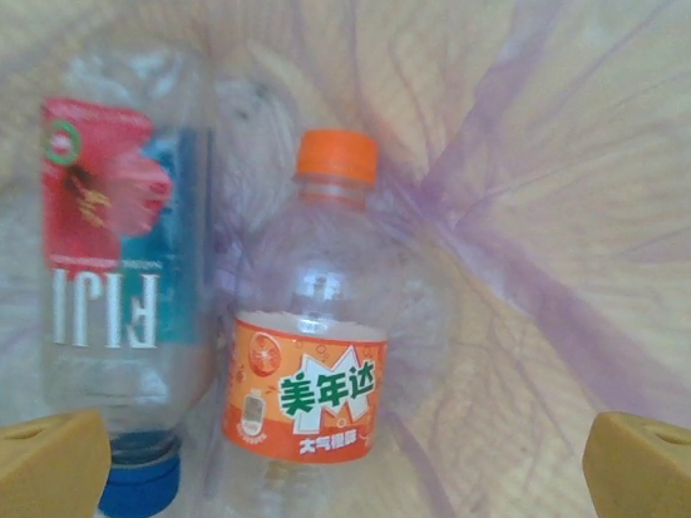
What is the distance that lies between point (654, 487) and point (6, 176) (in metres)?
0.239

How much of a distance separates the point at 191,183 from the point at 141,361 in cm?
5.9

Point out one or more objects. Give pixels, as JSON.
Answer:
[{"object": "clear Fiji bottle", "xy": [119, 299]}, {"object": "clear orange-capped bottle", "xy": [320, 386]}]

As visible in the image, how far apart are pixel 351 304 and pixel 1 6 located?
192mm

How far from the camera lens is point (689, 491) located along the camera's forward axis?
6.7cm

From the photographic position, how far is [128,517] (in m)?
0.176

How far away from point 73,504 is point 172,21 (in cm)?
20.1

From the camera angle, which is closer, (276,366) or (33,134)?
(276,366)

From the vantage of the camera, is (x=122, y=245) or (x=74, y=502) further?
(x=122, y=245)

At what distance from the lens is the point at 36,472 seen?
0.245 feet

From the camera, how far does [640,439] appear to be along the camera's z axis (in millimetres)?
78

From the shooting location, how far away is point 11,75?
0.204 meters

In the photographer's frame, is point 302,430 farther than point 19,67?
No

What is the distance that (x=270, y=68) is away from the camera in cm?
22.5

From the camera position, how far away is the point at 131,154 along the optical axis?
14.7cm

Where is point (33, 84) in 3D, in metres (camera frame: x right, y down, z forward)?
(-0.132, -0.074, 0.206)

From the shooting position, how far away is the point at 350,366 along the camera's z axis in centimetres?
17.0

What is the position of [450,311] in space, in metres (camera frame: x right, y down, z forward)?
(0.045, 0.023, 0.213)
